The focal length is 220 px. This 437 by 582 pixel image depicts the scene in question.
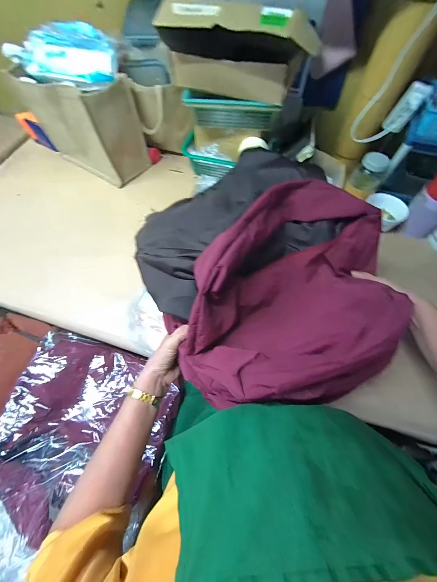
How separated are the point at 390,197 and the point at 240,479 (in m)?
0.77

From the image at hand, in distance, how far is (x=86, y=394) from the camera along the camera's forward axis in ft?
1.77

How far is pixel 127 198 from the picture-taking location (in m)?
0.71

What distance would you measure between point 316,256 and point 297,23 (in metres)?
0.42

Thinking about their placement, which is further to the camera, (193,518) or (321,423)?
(321,423)

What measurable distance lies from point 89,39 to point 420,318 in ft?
3.20

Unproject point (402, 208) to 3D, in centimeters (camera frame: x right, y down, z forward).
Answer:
(50.5, -22.6, 60.3)

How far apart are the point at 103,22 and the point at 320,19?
0.62m

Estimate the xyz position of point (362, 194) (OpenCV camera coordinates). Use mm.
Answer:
(387, -261, 594)

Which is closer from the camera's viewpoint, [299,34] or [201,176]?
[299,34]

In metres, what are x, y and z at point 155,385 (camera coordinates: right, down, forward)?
(-0.103, 0.155, 0.360)

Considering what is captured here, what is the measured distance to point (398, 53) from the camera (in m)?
0.45

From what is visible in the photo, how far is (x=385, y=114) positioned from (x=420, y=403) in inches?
26.95

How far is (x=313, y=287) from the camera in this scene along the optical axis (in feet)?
1.28

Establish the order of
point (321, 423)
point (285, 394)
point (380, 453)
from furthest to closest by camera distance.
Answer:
point (285, 394), point (321, 423), point (380, 453)

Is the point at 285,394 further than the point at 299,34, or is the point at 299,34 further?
the point at 299,34

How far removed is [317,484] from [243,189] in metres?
0.40

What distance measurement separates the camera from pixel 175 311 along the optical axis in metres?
0.35

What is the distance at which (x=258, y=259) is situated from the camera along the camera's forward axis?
35.7 cm

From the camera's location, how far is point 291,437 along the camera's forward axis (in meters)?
0.23

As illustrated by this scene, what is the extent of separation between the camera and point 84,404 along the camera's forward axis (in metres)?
0.53

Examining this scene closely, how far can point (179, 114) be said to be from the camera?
2.211 ft

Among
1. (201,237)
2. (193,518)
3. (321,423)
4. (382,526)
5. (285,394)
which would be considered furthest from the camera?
(201,237)
